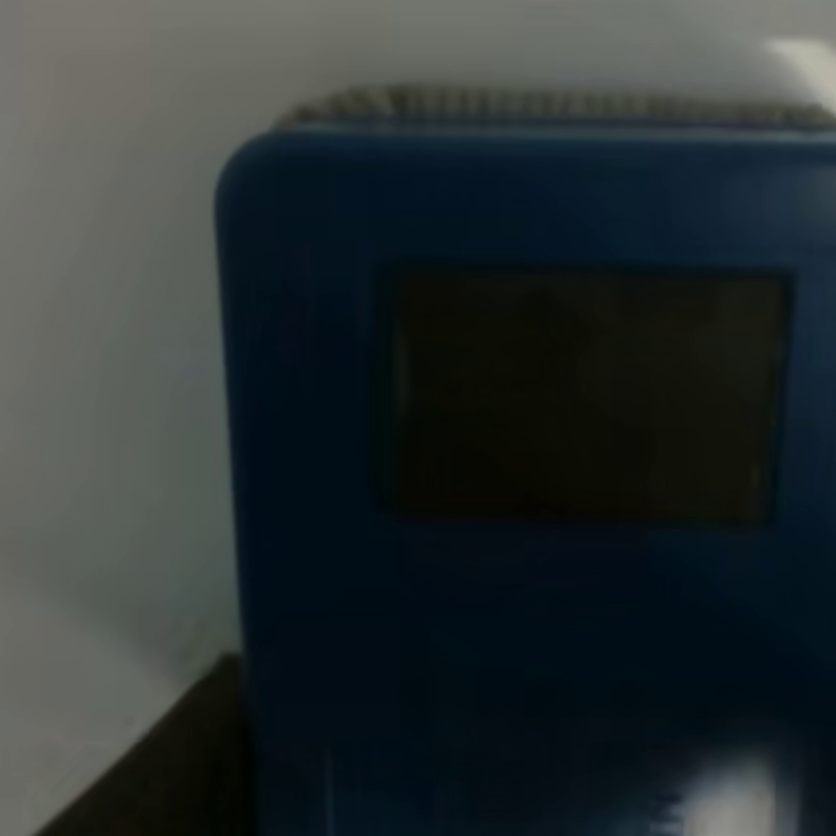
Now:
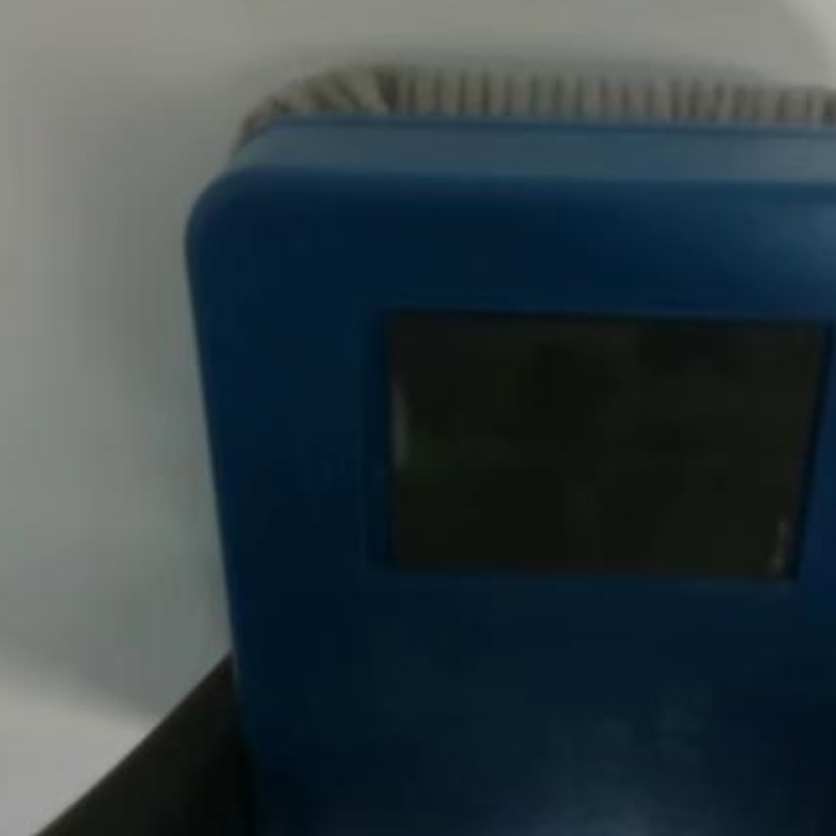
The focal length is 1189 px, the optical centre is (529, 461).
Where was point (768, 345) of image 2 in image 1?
moved
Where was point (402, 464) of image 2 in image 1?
moved
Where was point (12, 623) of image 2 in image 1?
out of view
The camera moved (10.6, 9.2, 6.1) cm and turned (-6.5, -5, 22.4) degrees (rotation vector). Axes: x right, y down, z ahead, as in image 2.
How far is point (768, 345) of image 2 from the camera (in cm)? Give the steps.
Same point in image 1: it moved, so can't triangulate
Depth by eye ~ 8.3 cm
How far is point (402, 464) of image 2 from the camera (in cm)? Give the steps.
Same point in image 1: it moved, so can't triangulate
Depth by eye ~ 8.7 cm
